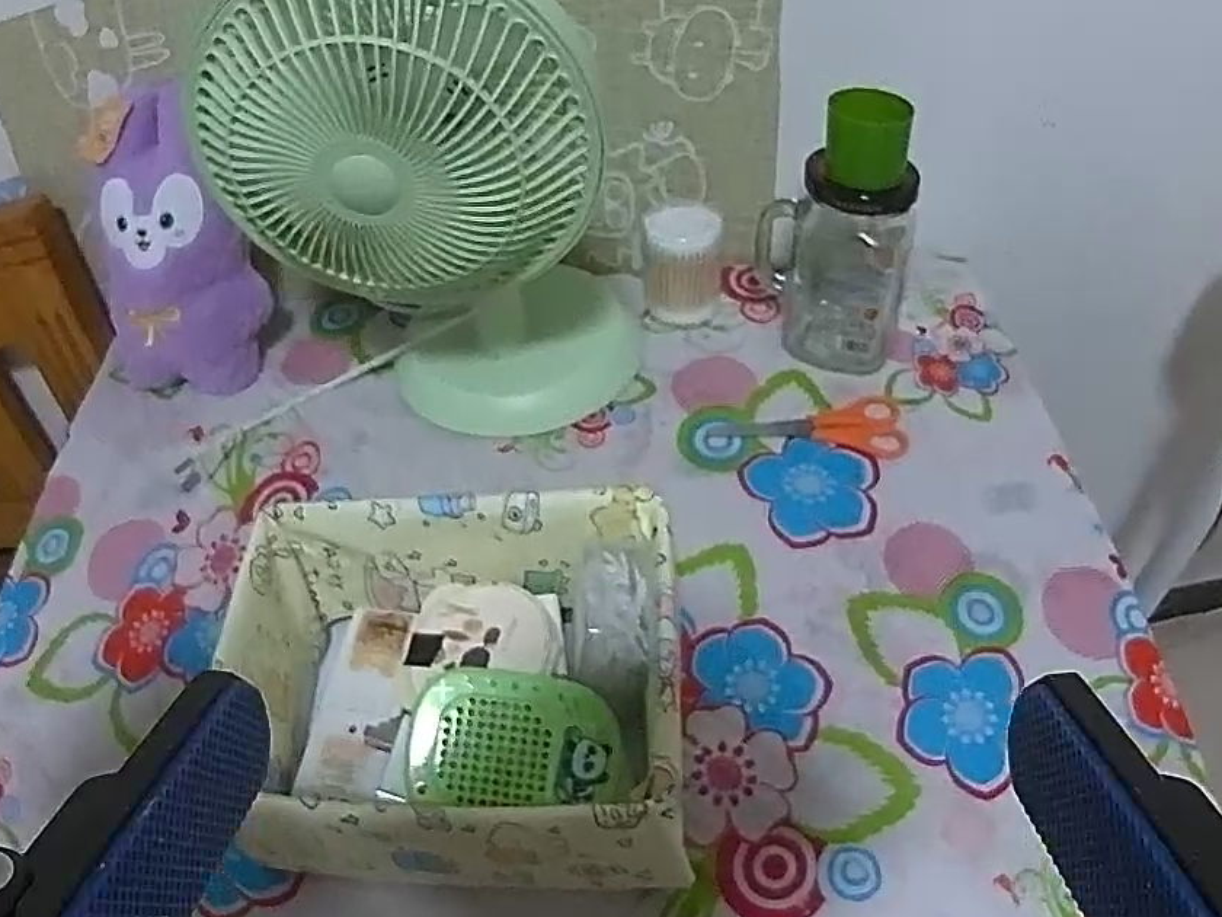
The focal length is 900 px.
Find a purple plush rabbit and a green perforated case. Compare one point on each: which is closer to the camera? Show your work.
Purple plush rabbit: at (186, 293), depth ≈ 56.0 cm
Green perforated case: at (493, 740), depth ≈ 36.0 cm
Compare the depths: 36.0 < 56.0
Closer to the camera: green perforated case
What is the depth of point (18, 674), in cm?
44.1
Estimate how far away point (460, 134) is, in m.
0.375
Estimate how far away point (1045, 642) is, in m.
0.443
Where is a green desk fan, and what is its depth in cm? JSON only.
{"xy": [396, 122], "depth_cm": 37.1}
